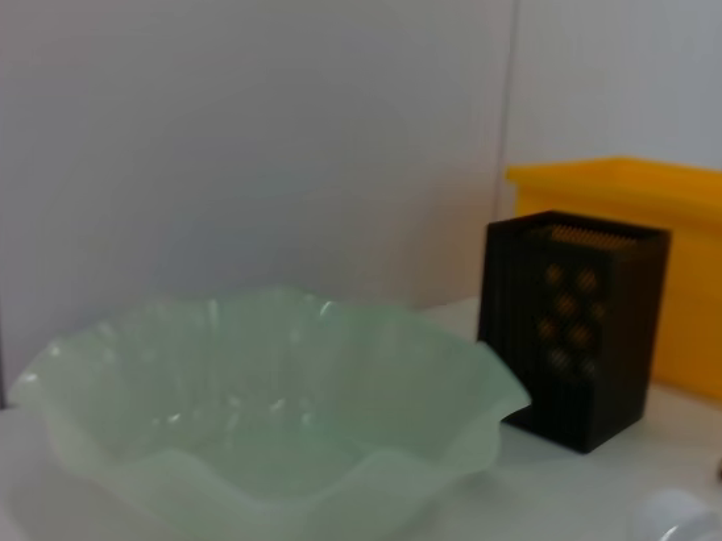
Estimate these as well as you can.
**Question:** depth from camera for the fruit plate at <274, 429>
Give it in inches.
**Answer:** 16.6 in

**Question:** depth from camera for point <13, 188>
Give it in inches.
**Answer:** 15.5 in

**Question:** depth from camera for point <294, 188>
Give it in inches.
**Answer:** 20.0 in

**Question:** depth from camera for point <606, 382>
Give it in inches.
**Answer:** 16.6 in

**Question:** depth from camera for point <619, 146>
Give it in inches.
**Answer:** 30.0 in

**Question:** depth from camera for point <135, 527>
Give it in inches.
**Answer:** 13.2 in

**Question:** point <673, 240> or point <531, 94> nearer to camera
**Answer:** point <673, 240>

